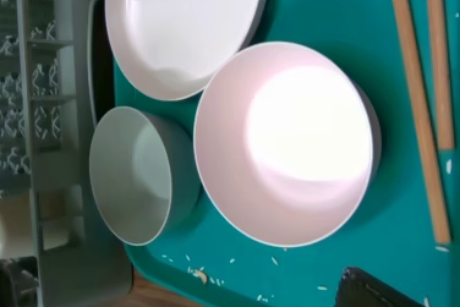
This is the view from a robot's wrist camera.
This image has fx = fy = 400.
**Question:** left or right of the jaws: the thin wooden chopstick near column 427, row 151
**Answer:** Pretty sure it's right.

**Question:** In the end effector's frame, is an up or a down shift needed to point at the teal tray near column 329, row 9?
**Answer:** The gripper should go up.

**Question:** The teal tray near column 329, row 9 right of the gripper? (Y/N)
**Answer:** Y.

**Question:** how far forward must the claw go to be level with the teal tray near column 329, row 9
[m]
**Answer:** Still 0.188 m.

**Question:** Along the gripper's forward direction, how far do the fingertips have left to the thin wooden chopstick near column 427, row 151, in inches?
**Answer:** Estimated 4.6 in.

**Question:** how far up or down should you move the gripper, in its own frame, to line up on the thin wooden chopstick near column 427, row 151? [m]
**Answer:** The gripper should go 0.020 m down.

